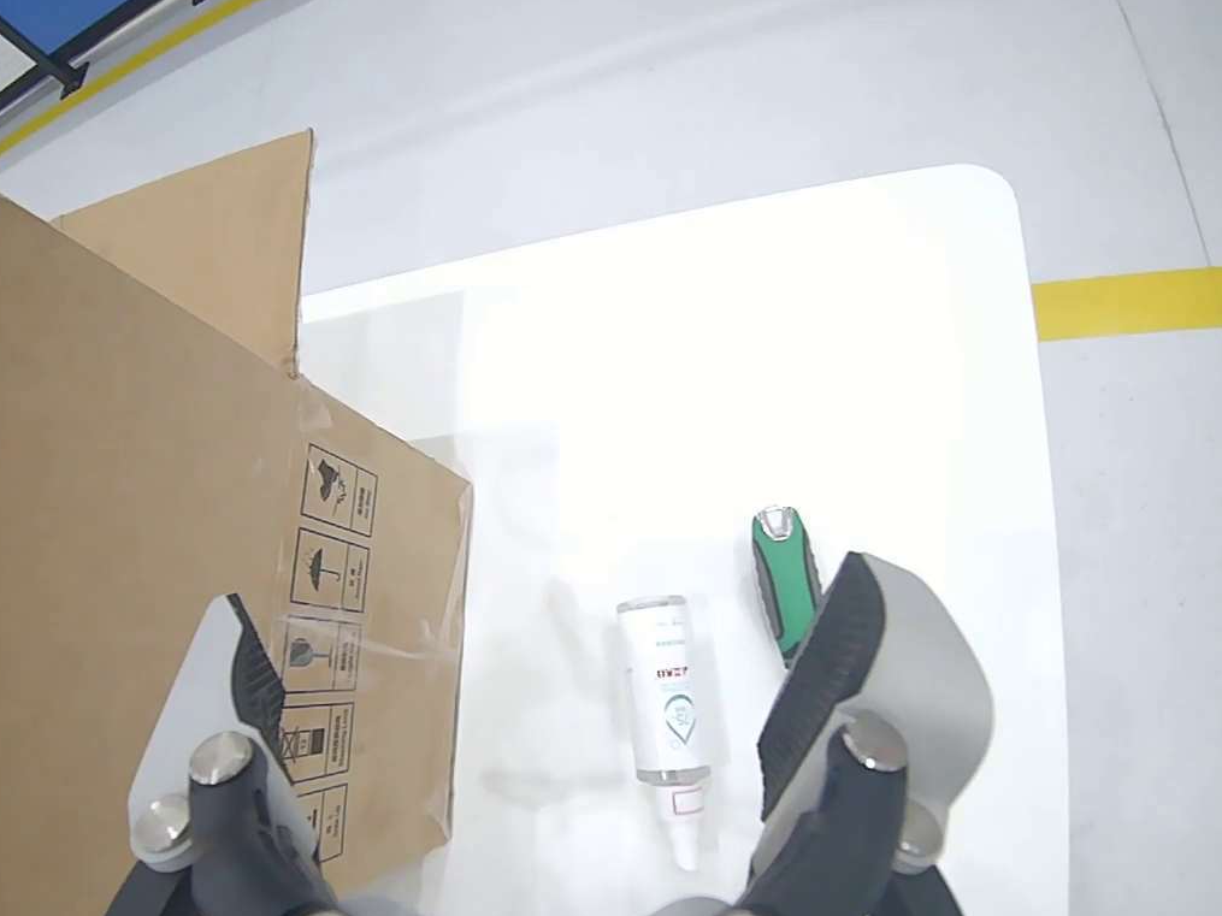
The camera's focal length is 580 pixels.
Before I go further, how long is the small white bottle?
Options: 1.4 inches | 5.5 inches | 2.7 inches | 0.7 inches
5.5 inches
gripper aperture needed for the small white bottle?
Options: 0.1 inches | 0.3 inches | 0.6 inches | 1.4 inches
1.4 inches
Farther one, the small white bottle or the brown cardboard box seen at [116, 467]?
Options: the brown cardboard box | the small white bottle
the small white bottle
